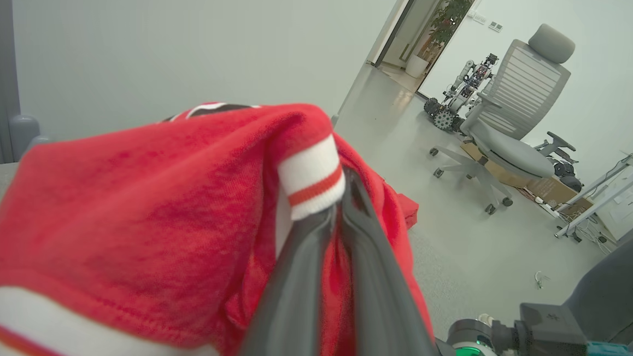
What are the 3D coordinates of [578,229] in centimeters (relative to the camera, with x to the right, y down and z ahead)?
(204.3, 40.7, 194.5)

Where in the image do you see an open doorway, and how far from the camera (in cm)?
[415,51], 392.7 cm

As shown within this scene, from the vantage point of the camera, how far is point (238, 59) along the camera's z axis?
63.6 centimetres

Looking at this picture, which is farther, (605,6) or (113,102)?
(605,6)

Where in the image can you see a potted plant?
[450, 12]

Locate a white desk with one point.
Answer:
[629,182]

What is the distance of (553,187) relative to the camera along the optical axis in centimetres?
211.4

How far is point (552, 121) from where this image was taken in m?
2.373

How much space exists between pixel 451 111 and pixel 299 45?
244.3cm

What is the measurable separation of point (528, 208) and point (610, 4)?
6.729ft

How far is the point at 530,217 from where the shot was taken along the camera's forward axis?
184.7cm

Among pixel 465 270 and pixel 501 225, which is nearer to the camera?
pixel 465 270

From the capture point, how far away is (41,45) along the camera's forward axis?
1.273ft

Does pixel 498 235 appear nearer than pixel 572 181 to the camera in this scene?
Yes

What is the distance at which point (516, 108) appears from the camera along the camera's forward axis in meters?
1.663

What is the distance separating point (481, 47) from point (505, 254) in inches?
96.34

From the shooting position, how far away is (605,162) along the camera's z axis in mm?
2143

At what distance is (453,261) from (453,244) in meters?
0.118

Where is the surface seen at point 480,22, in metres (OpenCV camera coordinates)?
(1.769, -1.684, 2.676)

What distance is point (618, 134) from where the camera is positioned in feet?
6.761
